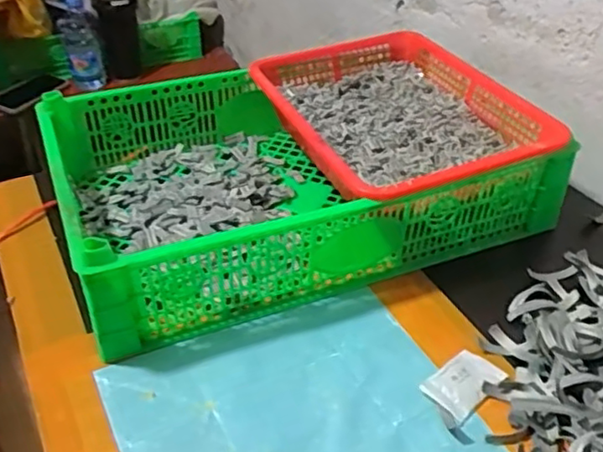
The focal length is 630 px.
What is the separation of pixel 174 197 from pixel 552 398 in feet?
1.267

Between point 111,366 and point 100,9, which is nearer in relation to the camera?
point 111,366

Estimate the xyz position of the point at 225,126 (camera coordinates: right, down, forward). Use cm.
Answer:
(-9.0, -11.7, 74.4)

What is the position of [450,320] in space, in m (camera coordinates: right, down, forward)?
(0.130, 0.083, 0.551)

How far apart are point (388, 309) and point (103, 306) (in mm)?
241

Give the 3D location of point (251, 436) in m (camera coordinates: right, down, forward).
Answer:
(-0.036, 0.151, 0.455)

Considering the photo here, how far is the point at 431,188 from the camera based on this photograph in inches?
21.15

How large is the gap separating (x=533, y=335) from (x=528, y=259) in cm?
12.4

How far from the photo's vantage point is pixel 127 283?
47.2cm

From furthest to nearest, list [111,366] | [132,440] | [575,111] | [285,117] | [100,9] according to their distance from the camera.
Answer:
[100,9] > [575,111] > [285,117] > [111,366] > [132,440]

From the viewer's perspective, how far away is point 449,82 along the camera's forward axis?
0.726 meters

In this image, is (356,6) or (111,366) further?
(356,6)

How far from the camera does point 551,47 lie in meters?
0.707

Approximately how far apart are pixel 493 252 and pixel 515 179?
0.266 feet

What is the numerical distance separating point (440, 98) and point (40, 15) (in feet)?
3.032

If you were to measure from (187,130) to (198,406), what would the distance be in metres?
0.354

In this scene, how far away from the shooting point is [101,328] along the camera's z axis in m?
0.485

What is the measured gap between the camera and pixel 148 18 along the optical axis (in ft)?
4.885

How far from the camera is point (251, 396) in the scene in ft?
1.579

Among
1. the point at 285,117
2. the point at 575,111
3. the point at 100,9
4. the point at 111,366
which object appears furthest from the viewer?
the point at 100,9

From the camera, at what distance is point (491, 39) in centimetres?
77.0

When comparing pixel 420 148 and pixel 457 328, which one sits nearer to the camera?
pixel 457 328

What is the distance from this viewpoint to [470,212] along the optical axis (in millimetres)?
603
